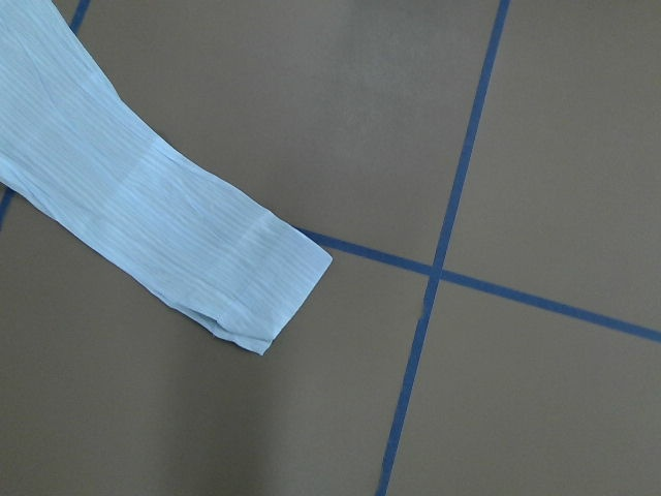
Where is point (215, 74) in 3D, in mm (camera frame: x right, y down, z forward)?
(-113, -166, 463)

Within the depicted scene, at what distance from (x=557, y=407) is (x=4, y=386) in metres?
0.495

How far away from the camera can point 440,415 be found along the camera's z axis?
1.418 feet

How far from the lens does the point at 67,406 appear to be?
0.417 m

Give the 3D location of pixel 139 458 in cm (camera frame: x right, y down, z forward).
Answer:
(-16.7, 18.4, 41.5)

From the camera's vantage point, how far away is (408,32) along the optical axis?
0.478 m

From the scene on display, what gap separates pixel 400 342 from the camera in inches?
17.27

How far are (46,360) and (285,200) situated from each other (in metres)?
0.255

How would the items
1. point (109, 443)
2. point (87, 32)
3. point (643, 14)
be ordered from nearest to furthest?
1. point (109, 443)
2. point (87, 32)
3. point (643, 14)

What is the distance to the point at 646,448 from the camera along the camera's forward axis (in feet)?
1.435

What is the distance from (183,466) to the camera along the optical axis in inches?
16.38

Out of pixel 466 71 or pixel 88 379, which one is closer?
pixel 88 379

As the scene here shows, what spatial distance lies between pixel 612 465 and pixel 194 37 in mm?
563

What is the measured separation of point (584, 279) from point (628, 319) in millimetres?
56

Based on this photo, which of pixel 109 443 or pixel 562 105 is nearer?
pixel 109 443

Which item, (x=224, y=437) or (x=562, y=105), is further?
(x=562, y=105)

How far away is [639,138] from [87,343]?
56.2cm

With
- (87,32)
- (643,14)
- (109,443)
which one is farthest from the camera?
(643,14)

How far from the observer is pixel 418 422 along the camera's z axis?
43.1 centimetres

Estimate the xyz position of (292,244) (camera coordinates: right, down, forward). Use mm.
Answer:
(-36, -2, 444)

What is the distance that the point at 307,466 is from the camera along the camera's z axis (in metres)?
0.421

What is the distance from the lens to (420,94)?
47.0cm

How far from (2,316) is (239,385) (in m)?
0.220
